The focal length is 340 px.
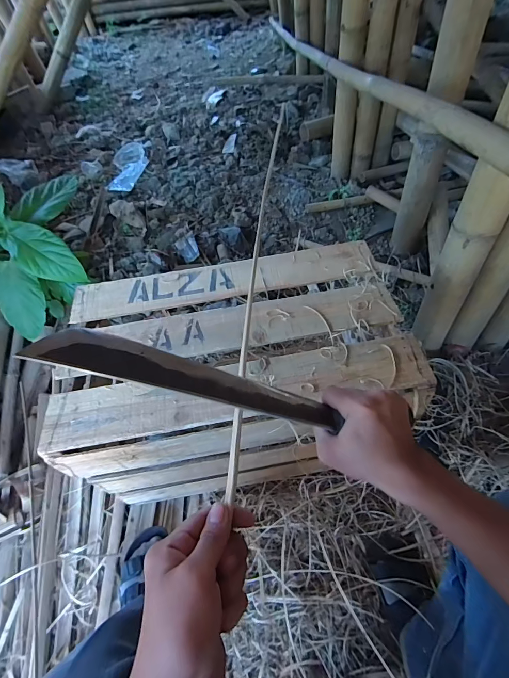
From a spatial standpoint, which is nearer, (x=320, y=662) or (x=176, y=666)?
(x=176, y=666)

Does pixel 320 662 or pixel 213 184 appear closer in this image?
pixel 320 662

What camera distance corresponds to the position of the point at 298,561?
666 mm

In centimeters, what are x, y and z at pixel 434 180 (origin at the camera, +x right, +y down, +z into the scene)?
(54.3, -47.9, 103.2)

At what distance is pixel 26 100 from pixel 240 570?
2765mm

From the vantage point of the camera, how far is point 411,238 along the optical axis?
45.96 inches

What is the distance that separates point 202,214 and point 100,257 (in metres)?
0.45

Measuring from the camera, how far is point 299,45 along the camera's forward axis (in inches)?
67.88

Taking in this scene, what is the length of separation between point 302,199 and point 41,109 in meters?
1.78

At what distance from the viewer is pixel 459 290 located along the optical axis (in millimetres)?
749

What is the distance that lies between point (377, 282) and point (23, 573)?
35.57 inches

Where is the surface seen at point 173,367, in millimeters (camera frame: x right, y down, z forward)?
(-67, 24, 285)

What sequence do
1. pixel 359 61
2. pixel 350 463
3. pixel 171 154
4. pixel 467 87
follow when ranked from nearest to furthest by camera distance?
pixel 350 463 → pixel 467 87 → pixel 359 61 → pixel 171 154

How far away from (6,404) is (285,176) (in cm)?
135.3

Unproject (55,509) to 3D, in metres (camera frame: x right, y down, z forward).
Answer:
(-0.448, 0.384, 0.770)

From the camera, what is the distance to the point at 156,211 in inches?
57.44

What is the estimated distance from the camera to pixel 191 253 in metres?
1.30

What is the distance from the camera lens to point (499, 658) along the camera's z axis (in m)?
0.33

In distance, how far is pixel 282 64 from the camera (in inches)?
84.48

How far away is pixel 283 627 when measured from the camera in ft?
1.97

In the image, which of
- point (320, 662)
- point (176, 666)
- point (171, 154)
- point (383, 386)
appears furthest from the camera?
point (171, 154)

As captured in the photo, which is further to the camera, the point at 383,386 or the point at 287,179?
the point at 287,179

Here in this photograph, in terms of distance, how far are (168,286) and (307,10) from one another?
2.04 m
